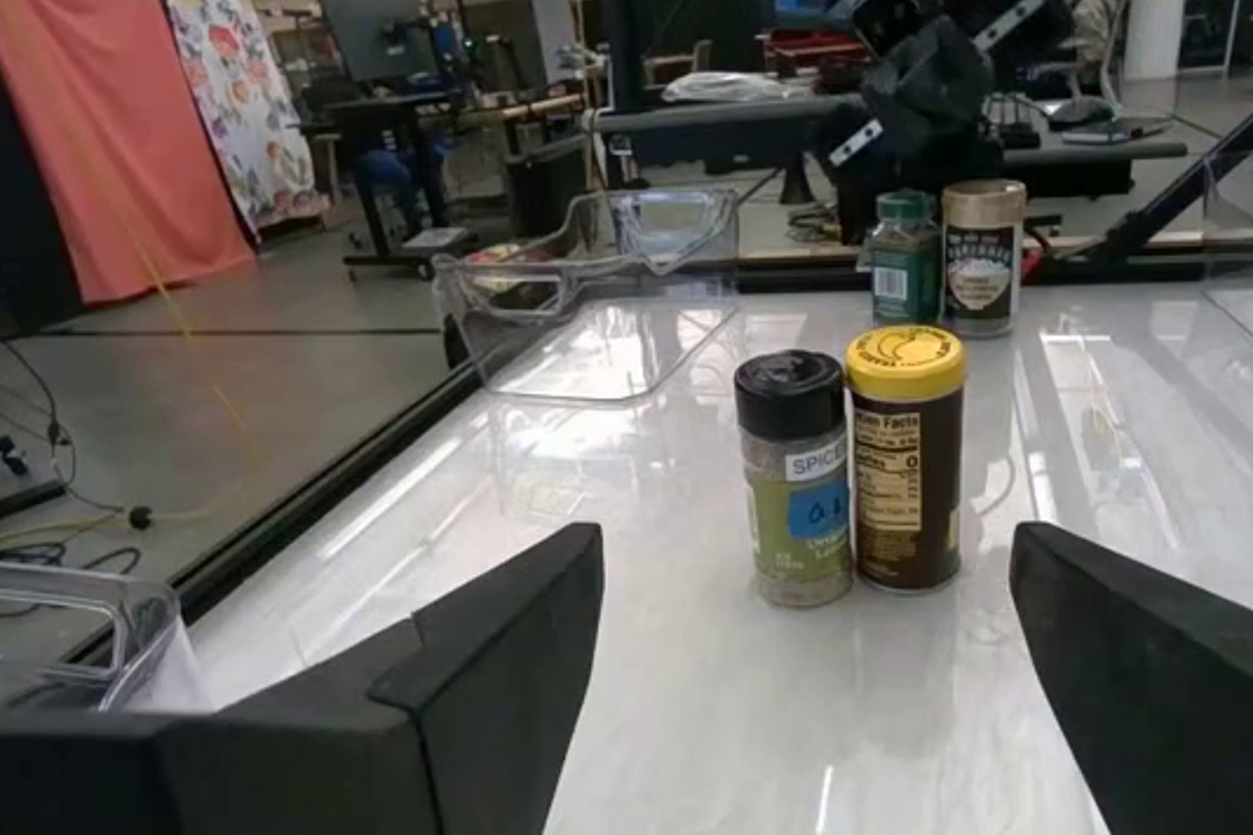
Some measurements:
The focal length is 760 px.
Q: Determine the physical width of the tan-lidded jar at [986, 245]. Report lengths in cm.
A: I'd say 5.5 centimeters.
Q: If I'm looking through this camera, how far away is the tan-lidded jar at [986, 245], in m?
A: I'd estimate 0.568 meters.
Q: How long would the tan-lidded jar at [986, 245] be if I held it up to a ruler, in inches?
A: About 4.6 inches.
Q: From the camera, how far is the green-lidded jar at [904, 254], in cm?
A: I'd estimate 59.6 centimeters.
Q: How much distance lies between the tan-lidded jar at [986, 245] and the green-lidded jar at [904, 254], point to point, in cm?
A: 6.2 centimeters or so.
